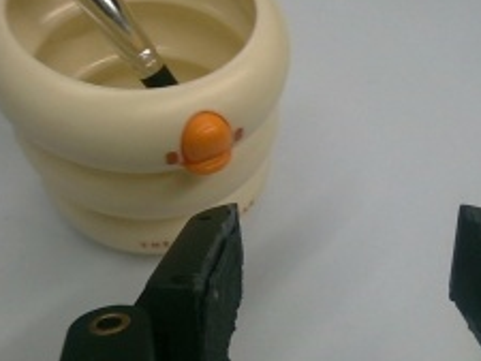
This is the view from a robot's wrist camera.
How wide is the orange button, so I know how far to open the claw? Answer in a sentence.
A gripper closing on the orange button needs an opening of about 1.5 cm.
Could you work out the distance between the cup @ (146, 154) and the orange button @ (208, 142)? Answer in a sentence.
Measured in 3D, the distance from the cup @ (146, 154) to the orange button @ (208, 142) is 1.9 cm.
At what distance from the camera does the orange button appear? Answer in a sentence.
Relative to the camera, the orange button sits at a depth of 14.0 cm.
